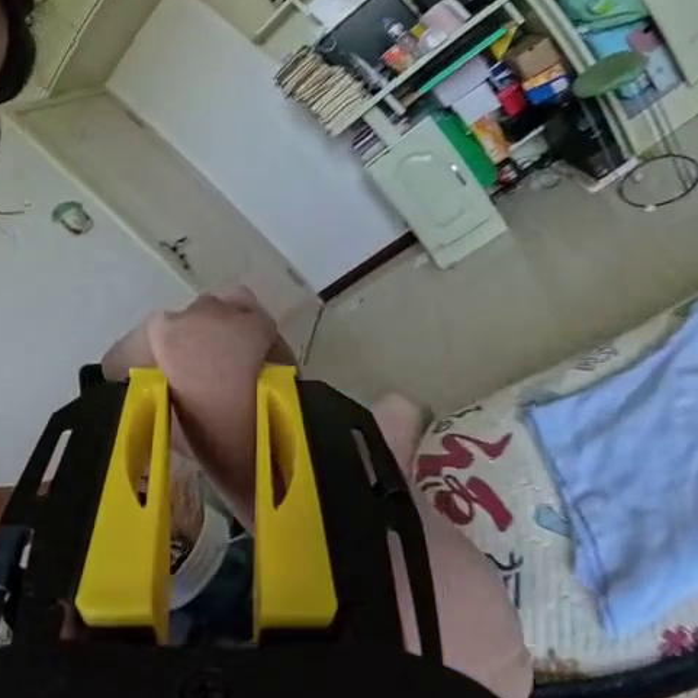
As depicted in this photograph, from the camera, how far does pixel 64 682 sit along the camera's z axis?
3.3cm

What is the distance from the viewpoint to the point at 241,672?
0.043 metres

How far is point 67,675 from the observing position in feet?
0.111

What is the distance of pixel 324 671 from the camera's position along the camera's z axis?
46mm

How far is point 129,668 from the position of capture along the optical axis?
0.125ft

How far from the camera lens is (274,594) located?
6.0 cm

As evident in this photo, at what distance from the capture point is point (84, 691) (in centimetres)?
3.3

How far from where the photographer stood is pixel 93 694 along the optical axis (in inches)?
1.31
